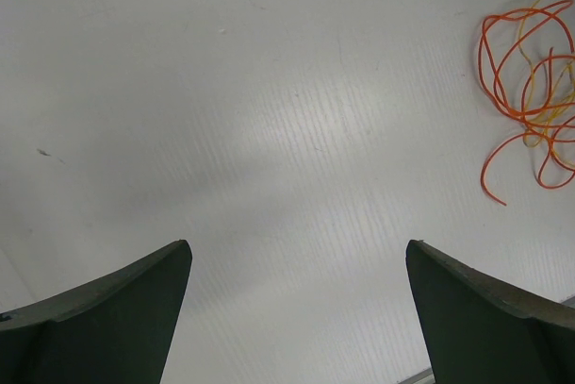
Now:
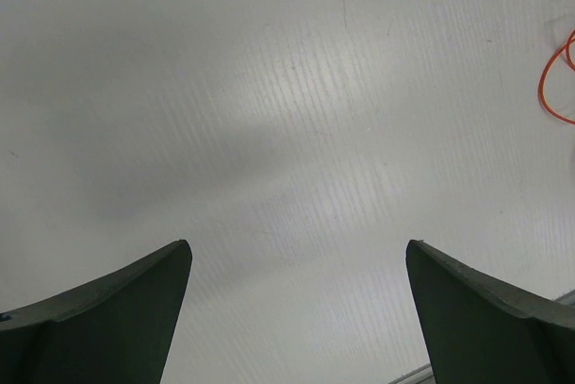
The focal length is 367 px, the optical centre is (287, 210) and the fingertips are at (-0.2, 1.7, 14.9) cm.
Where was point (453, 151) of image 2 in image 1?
[437, 169]
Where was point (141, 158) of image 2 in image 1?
[166, 167]
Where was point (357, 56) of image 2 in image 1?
[351, 86]
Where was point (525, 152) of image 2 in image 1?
[501, 170]
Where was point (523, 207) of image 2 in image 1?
[504, 221]
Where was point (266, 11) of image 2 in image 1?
[275, 49]
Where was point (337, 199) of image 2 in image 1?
[335, 209]
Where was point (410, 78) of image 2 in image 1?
[396, 105]
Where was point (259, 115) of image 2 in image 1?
[267, 133]
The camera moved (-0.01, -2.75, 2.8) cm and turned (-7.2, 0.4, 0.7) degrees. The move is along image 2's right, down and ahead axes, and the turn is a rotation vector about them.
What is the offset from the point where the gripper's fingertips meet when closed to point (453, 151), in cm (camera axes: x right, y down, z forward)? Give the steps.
Same point in image 1: (437, 169)
Lens distortion: small
With the camera's turn undone = (437, 169) rotated by (7.2, -0.4, -0.7) degrees = (437, 120)
Disparity in y = 120 − 151 = -31 px
Pixels from centre = 120 − 210 = -90 px
Depth = (focal length × move down − pixels from centre × move ahead) / disparity = (367 × (-2.75) − (-90) × 2.8) / (-31) = (-1009.25 − (-252)) / (-31) = -757.25 / (-31) = 24.4 cm
Right of the camera ≈ 11.3 cm
Down from the camera ≈ -4.0 cm
From the fingertips = (right, down, depth) − fingertips = (11.3, -4.0, 24.4) − (-0.2, 1.7, 14.9) = (11.5, -5.7, 9.5) cm
Between the fingers? no
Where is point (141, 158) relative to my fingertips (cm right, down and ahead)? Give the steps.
Same point in image 1: (166, 167)
Lens distortion: small
With the camera's turn undone = (166, 167) rotated by (7.2, -0.4, -0.7) degrees = (160, 121)
Disparity in y = 121 − 158 = -37 px
Pixels from centre = 121 − 210 = -89 px
Depth = (focal length × move down − pixels from centre × move ahead) / disparity = (367 × (-2.75) − (-89) × 2.8) / (-37) = (-1009.25 − (-249.2)) / (-37) = -760.05 / (-37) = 20.5 cm
Right of the camera = (x − centre x) × depth / focal length = (141 − 287) × 20.5 / 367 = -8.2 cm
Down from the camera = (y − centre y) × depth / focal length = (158 − 210) × 20.5 / 367 = -2.9 cm
From the fingertips = (right, down, depth) − fingertips = (-8.2, -2.9, 20.5) − (-0.2, 1.7, 14.9) = (-8.0, -4.6, 5.6) cm
Between the fingers? no
